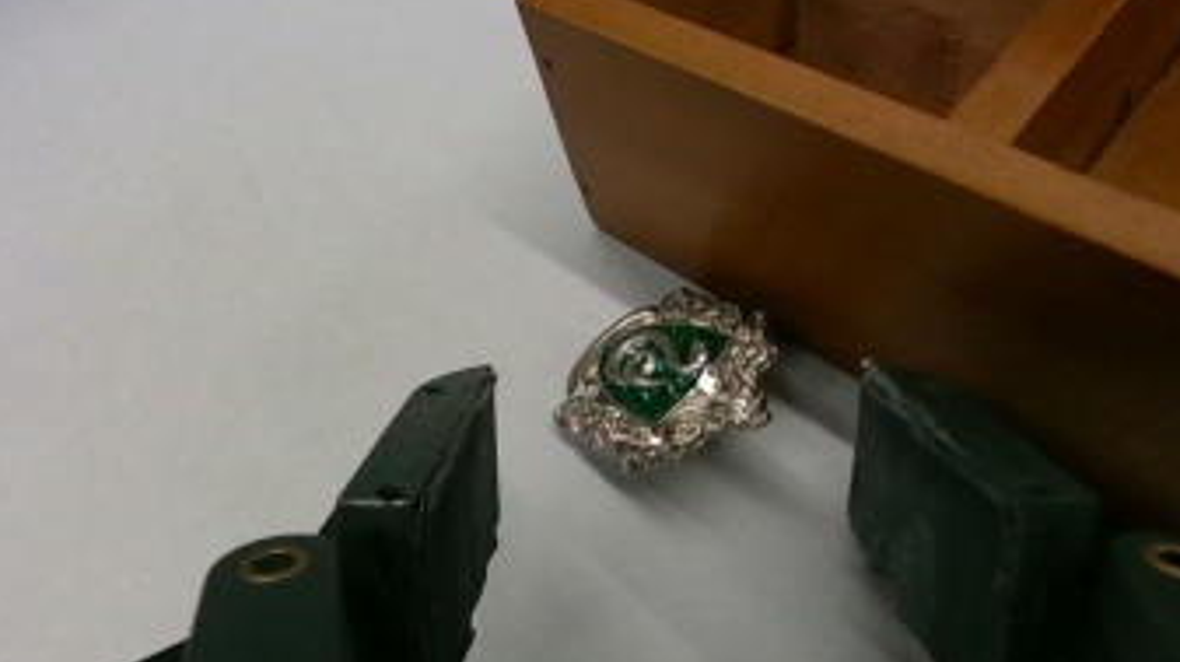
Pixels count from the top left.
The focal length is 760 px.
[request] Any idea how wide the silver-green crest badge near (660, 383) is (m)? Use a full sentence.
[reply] The physical width of the silver-green crest badge near (660, 383) comes out to 0.035 m.
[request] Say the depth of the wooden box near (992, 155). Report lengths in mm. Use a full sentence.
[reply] In this image, the depth of the wooden box near (992, 155) is roughly 77 mm.
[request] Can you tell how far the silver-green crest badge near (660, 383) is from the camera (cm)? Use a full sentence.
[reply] In this image, the depth of the silver-green crest badge near (660, 383) is roughly 11.7 cm.
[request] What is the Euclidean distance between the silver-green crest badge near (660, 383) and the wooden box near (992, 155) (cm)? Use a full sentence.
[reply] The segment joining the silver-green crest badge near (660, 383) and the wooden box near (992, 155) has a length of 5.6 cm.
